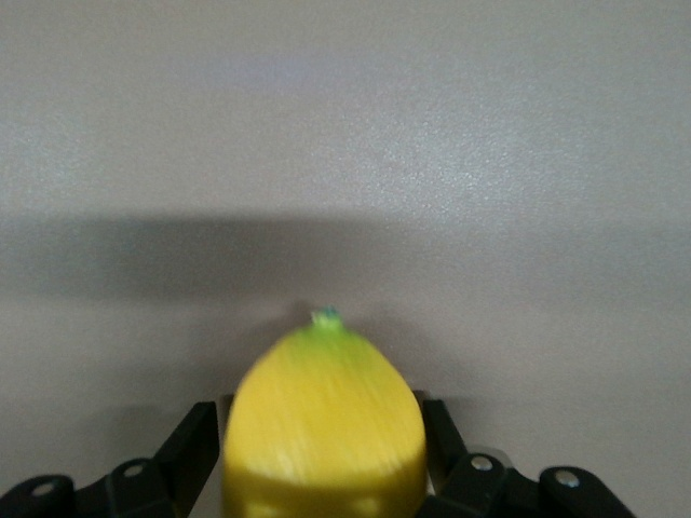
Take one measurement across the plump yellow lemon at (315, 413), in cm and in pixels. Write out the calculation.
Physical span: about 5.7 cm
Edge pixels: (230, 413), (420, 413)
Apparent span = 420 - 230 = 190 px
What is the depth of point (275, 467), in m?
0.108
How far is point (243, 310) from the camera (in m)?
0.146
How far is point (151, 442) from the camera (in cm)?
15.1
